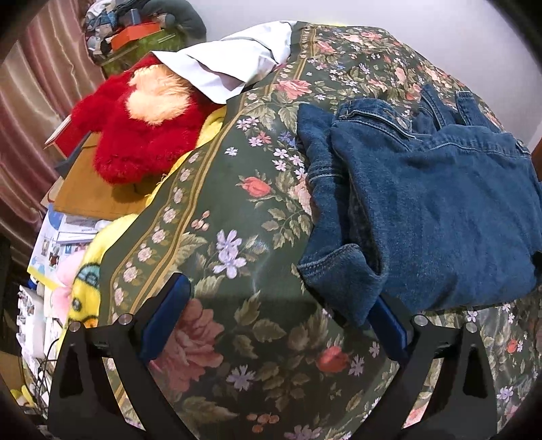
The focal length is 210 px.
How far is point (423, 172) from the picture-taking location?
0.139 m

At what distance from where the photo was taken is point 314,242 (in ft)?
0.416

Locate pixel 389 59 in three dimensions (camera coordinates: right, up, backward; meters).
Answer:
(0.274, 0.371, -0.312)

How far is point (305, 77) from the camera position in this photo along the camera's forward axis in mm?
274

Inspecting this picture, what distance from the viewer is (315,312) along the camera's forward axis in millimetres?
111

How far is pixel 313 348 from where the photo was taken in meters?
0.101

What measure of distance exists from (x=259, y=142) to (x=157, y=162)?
0.517 feet

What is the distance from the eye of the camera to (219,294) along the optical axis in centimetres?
10.6

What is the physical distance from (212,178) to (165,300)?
0.094 metres

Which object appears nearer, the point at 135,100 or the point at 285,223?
the point at 285,223

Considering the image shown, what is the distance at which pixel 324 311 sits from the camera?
113mm

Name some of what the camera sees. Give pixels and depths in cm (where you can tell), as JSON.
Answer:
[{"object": "white pillow", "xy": [230, 64], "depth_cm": 29.0}, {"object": "yellow blanket", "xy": [84, 291]}, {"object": "red plush toy", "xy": [142, 135], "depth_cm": 22.6}, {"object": "sleeve cuff", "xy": [339, 277], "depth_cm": 10.0}, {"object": "pink curtain", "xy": [26, 112]}]

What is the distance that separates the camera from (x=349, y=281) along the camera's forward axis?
0.095 m

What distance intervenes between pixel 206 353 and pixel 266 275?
0.184 feet

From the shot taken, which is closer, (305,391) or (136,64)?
(305,391)

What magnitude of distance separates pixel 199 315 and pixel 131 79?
38.5cm

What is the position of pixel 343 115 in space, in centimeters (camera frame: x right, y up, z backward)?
(6.9, 10.0, -17.3)

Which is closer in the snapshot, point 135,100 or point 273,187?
point 273,187
